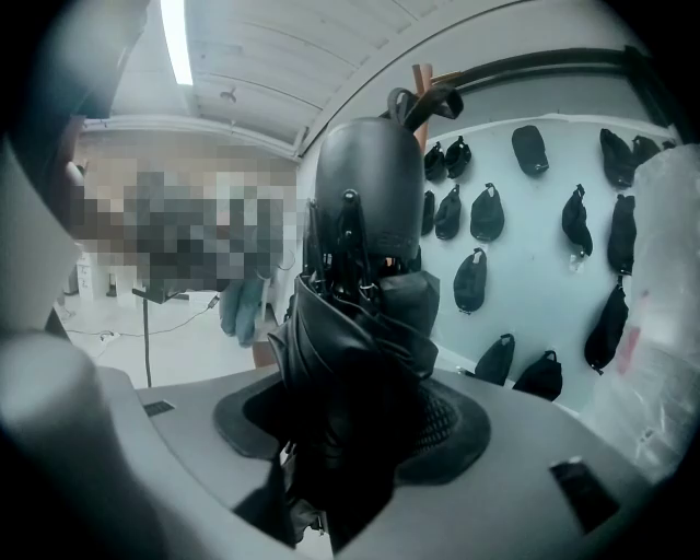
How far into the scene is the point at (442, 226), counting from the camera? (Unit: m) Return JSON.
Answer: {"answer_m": 0.73}
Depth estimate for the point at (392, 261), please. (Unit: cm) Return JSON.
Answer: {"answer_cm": 9}
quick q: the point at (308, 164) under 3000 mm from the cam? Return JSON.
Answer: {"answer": true}
